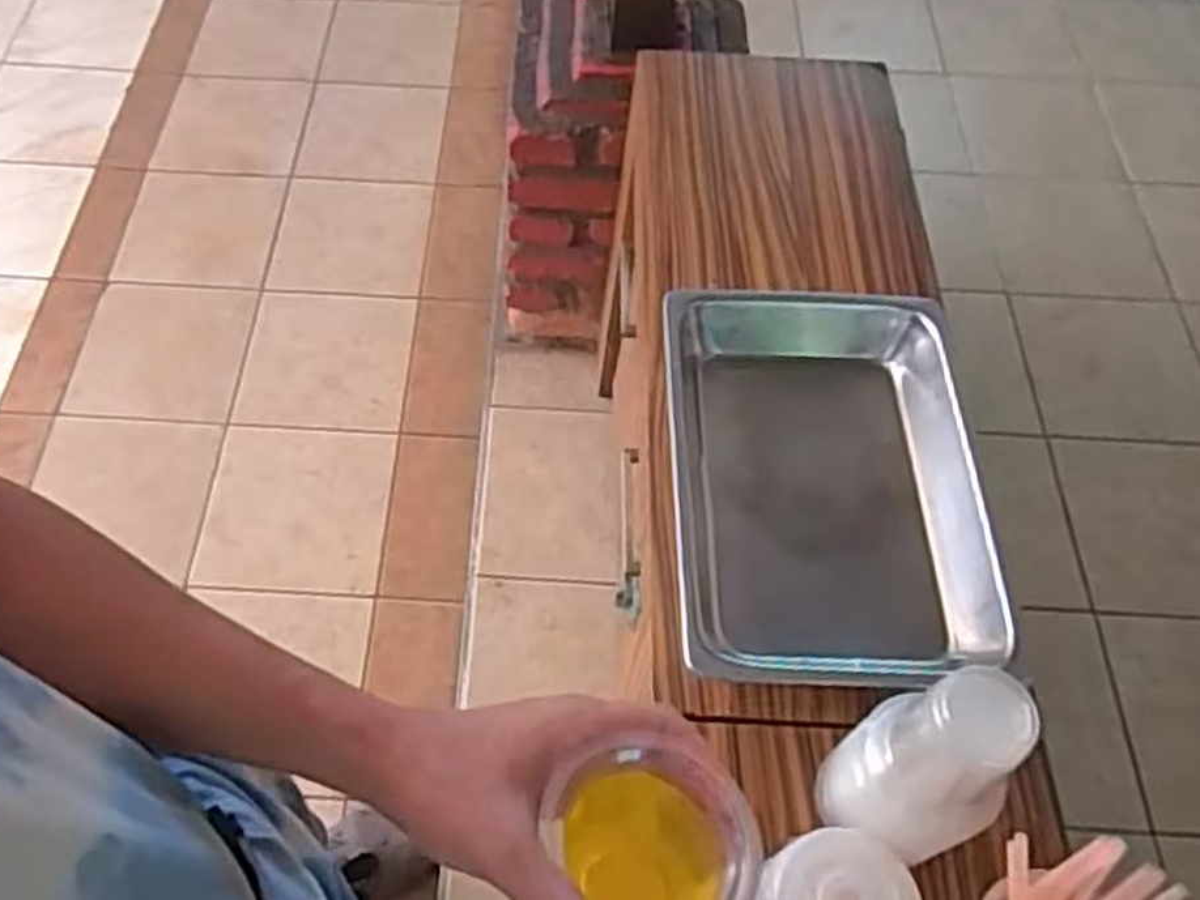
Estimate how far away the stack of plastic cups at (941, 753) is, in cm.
64.0
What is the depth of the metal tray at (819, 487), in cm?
85.3
